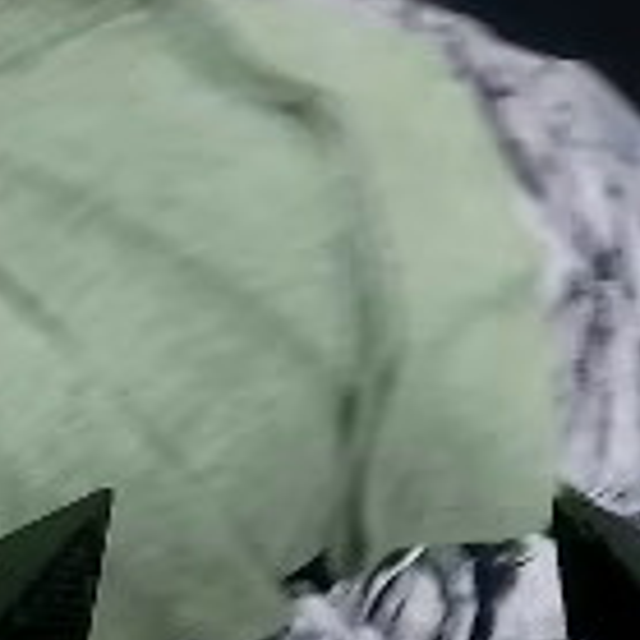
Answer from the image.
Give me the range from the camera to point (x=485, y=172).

Roughly 400 mm.

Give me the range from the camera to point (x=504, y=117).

Roughly 415 mm.

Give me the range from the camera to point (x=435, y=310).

Roughly 381 mm.

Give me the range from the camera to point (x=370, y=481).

Roughly 367 mm.

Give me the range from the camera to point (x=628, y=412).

Roughly 417 mm.

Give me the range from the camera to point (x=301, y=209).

Roughly 375 mm.

